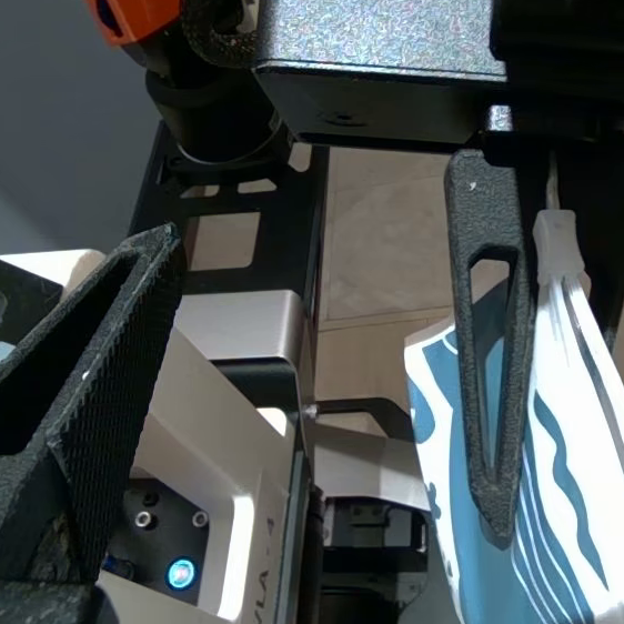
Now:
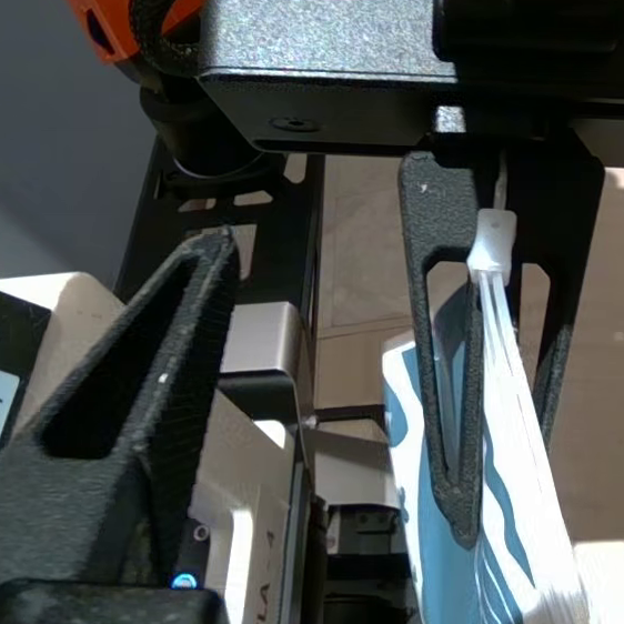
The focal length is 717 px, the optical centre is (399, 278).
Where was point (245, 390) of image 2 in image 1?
[250, 376]
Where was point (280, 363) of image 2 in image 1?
[282, 351]
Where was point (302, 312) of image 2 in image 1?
[305, 301]
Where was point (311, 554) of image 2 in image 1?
[308, 544]
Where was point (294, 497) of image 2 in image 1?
[294, 486]
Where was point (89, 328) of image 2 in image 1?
hidden
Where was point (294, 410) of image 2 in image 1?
[296, 399]
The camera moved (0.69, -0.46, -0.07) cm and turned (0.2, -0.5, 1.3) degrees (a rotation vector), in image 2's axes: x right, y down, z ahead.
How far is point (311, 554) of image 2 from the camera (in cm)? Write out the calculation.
In image 1: (308, 544)
Lens distortion: small
Corrected for the turn = (308, 544) rotated by (-0.2, 0.5, -1.3) degrees = (320, 549)
Shift in x = 320 - 311 = 9 px, too small to triangulate
Depth: about 49.0 cm
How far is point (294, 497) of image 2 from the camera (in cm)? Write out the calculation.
In image 1: (294, 486)
Lens distortion: small
Corrected for the turn = (294, 486) rotated by (-0.2, 0.5, -1.3) degrees = (305, 491)
Shift in x = 305 - 294 = 11 px
Pixels from centre = 305 - 399 = -94 px
Depth = (focal length * move right - pixels from centre * move ahead) / shift = (717 * 0.69 - (-94) * (-0.07)) / 11 = (494.73 - 6.58) / 11 = 488.15 / 11 = 44.4 cm
